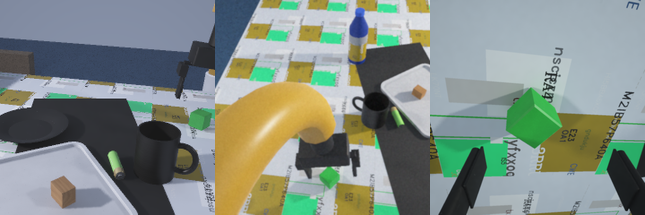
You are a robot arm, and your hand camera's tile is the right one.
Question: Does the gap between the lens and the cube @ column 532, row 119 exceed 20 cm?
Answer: no

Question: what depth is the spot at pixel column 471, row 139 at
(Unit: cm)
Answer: about 19.1 cm

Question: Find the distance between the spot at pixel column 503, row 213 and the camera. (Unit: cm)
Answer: about 28.4 cm

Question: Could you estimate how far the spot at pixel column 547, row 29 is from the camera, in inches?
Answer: about 5.5 in

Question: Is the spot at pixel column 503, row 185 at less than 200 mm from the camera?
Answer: no

